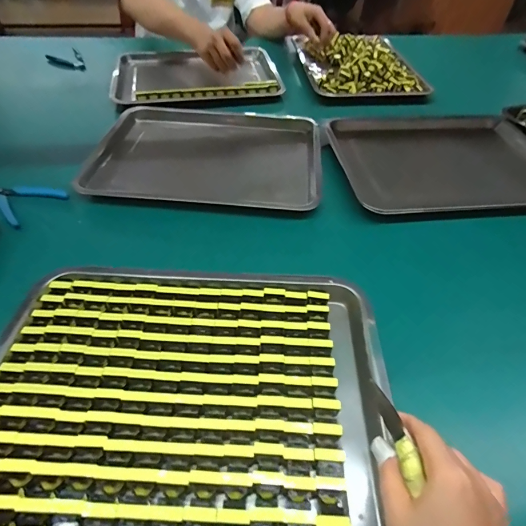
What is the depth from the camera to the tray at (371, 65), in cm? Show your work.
Opposite edges: (292, 38), (432, 91)
True span parallel to the image plane ≈ 40.0 cm
Span in the image = √((432 − 292)² + (91 − 38)²) = 150 px
Focal length ≈ 340 px
Depth = focal length × true span / span in the image = 340 × 40.0 / 150 = 90.7 cm
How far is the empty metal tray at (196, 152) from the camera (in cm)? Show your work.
Opposite edges: (86, 160), (321, 179)
True span parallel to the image plane ≈ 43.4 cm
Span in the image = √((321 − 86)² + (179 − 160)²) = 236 px
Depth = focal length × true span / span in the image = 340 × 43.4 / 236 = 62.5 cm
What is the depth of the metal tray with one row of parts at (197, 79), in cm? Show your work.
Opposite edges: (110, 81), (278, 73)
True span parallel to the image plane ≈ 43.1 cm
Span in the image = √((278 − 110)² + (81 − 73)²) = 168 px
Depth = focal length × true span / span in the image = 340 × 43.1 / 168 = 87.2 cm
